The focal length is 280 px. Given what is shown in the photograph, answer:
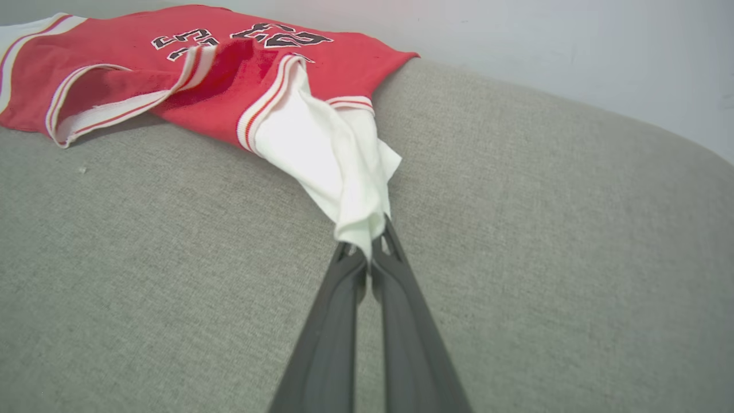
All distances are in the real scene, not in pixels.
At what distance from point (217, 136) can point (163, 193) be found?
53 mm

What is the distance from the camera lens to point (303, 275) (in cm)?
16.4

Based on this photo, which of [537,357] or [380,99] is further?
[380,99]

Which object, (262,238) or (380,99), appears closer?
(262,238)

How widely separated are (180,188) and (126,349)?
0.330 ft

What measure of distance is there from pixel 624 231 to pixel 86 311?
35.1 centimetres

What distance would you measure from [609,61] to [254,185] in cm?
49.4

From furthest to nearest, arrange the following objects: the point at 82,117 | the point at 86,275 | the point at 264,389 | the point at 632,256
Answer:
1. the point at 82,117
2. the point at 632,256
3. the point at 86,275
4. the point at 264,389

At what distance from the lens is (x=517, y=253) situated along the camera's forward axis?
18.0cm

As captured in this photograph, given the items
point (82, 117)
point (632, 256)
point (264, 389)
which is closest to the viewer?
point (264, 389)

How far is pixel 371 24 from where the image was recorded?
470mm

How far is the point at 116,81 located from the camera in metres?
0.219

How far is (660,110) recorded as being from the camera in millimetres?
391

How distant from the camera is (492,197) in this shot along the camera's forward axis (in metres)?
0.202

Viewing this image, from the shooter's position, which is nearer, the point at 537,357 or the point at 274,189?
the point at 537,357

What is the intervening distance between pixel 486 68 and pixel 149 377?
1.765ft

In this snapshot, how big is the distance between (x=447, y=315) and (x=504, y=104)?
0.218 meters

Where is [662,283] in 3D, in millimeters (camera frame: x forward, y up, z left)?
(176, -53, -198)

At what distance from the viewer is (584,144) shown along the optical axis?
9.70 inches

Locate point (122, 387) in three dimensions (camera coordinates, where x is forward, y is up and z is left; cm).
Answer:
(13.4, -9.3, 12.3)

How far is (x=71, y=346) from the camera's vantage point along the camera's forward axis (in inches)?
5.56

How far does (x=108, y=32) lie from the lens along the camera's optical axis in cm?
27.4

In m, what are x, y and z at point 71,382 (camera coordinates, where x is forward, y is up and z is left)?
(0.134, -0.093, 0.153)
